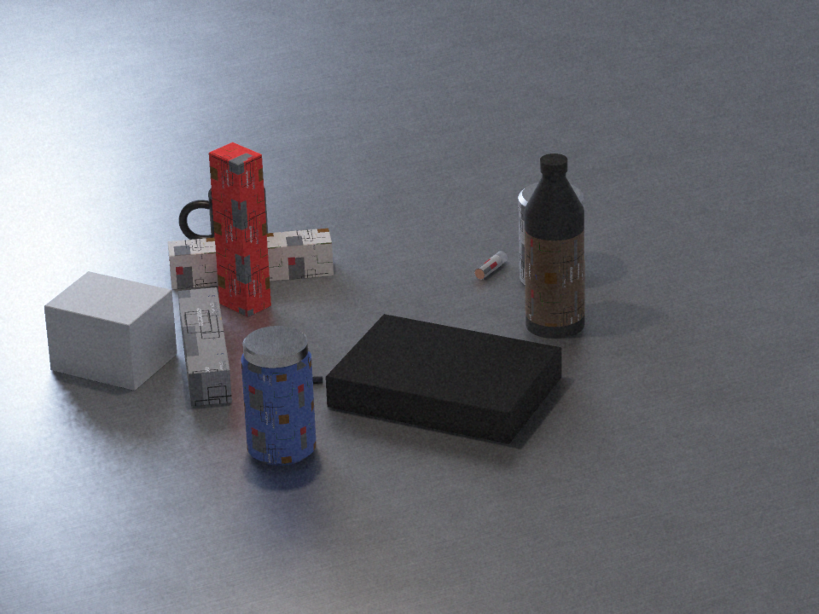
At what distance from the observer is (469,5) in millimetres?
4016

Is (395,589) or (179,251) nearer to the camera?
(395,589)

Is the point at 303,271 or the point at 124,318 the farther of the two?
the point at 303,271

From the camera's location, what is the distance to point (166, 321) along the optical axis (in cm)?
312.7

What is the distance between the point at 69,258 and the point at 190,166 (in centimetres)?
27.3

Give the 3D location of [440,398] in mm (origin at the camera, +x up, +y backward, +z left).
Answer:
(-96, -2984, -32)

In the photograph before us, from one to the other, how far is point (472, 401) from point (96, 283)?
1.501ft

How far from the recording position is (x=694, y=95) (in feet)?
12.225

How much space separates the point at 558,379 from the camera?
121.31 inches

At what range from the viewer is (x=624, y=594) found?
2725 millimetres

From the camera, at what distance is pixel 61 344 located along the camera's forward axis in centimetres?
311.4

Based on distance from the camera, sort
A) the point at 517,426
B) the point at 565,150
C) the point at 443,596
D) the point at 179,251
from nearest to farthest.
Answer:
1. the point at 443,596
2. the point at 517,426
3. the point at 179,251
4. the point at 565,150

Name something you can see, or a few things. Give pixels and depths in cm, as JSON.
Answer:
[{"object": "box", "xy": [282, 257], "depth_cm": 329.5}]

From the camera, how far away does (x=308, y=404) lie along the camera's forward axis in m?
2.929

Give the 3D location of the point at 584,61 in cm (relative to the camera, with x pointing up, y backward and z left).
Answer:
(32.9, -383.1, -23.5)

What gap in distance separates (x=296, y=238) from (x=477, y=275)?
213mm

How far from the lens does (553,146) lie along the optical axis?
360.3 centimetres

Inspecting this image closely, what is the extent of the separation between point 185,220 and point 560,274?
48.4 cm
